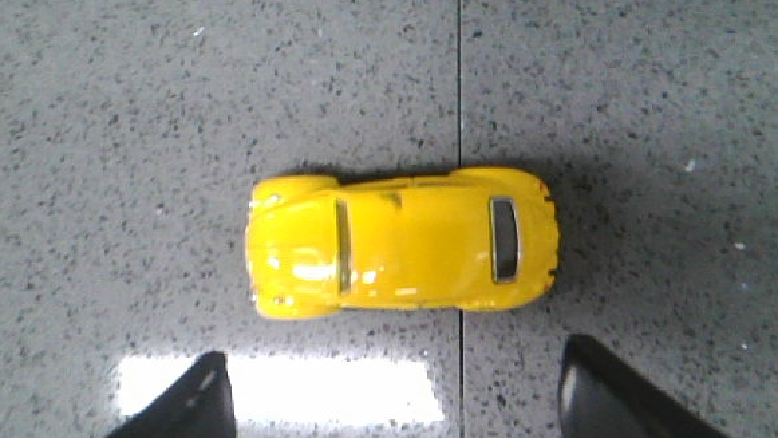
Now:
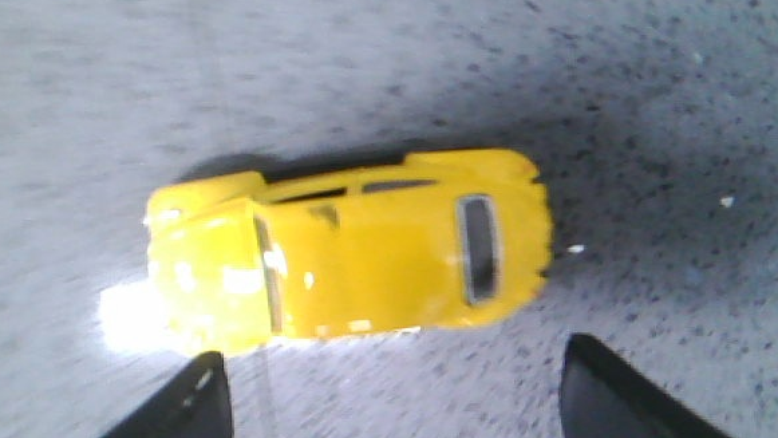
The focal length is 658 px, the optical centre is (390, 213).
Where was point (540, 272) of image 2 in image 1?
moved
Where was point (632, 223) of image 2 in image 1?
out of view
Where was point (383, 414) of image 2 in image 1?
hidden
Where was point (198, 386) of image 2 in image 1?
on the gripper
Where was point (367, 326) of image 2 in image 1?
moved
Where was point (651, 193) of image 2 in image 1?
out of view
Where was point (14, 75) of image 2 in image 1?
[304, 75]
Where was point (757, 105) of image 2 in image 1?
out of view
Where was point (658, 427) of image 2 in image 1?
on the gripper
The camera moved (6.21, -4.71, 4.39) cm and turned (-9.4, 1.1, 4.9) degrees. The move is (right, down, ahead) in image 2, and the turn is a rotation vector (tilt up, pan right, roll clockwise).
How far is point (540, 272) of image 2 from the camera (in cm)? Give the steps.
Same point in image 1: it moved, so can't triangulate
Estimated depth ≈ 16.0 cm
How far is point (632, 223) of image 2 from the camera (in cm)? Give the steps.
Same point in image 1: out of view, so can't triangulate
Estimated depth ≈ 18.3 cm
